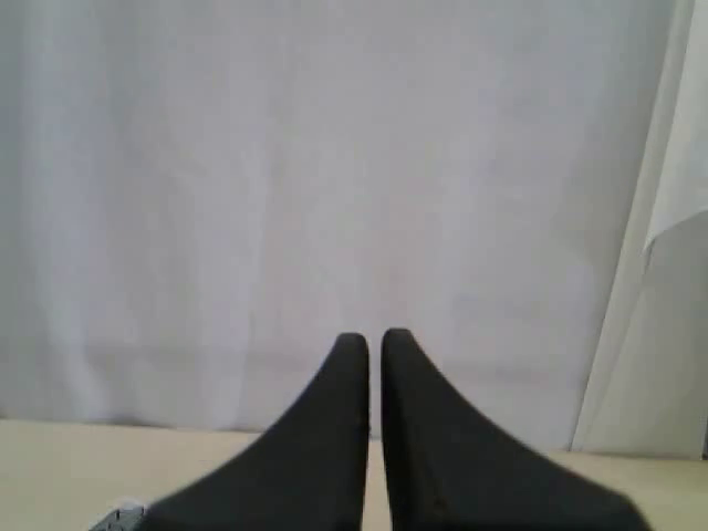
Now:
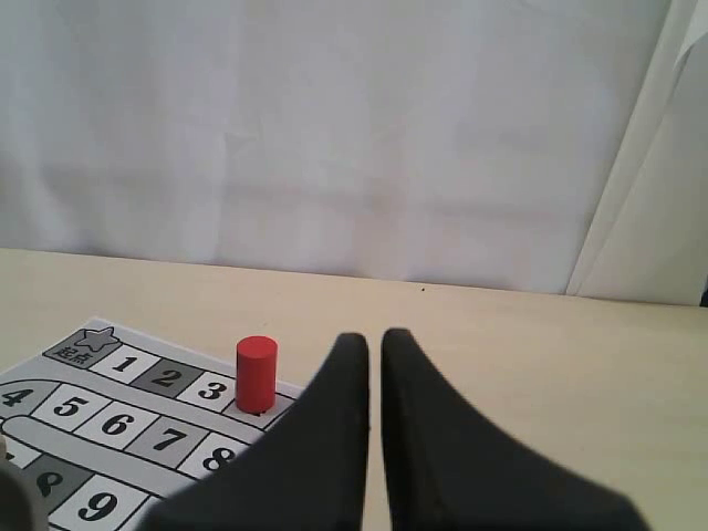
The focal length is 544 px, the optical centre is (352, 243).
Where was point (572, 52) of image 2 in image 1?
[551, 237]
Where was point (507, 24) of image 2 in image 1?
[491, 217]
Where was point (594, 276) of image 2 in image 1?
[596, 433]
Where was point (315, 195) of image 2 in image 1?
hidden
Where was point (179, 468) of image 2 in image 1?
out of view
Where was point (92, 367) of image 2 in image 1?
out of view
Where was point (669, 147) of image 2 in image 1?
[649, 315]
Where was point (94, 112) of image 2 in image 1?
[134, 298]
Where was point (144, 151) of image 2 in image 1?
[176, 329]
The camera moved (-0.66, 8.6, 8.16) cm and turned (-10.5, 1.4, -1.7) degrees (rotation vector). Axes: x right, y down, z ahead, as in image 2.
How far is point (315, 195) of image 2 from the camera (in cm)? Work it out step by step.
Same point in image 1: hidden, so can't triangulate
Estimated depth ≈ 69.8 cm
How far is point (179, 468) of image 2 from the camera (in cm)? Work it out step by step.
Same point in image 1: out of view, so can't triangulate
Estimated depth ≈ 39.9 cm
